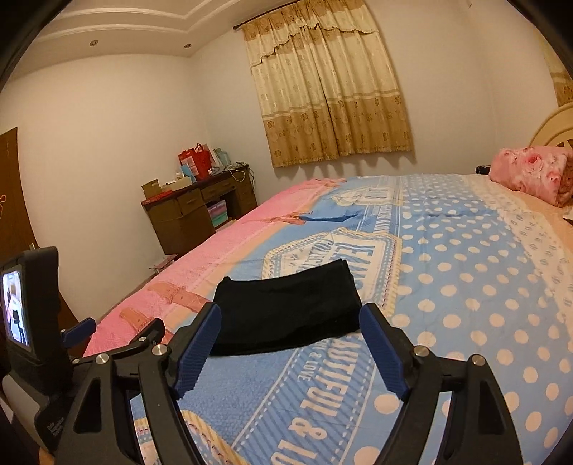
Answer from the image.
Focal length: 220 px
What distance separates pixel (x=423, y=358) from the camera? It's about 67 millimeters away.
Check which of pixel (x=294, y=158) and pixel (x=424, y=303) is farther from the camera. Pixel (x=294, y=158) is the farther one.
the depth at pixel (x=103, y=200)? It's about 1492 millimeters away.
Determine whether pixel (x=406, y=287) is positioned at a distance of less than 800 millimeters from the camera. Yes
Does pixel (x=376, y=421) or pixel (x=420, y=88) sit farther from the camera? Pixel (x=420, y=88) lies farther out.
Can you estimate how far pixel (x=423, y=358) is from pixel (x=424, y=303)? About 312 millimeters, straight-line.
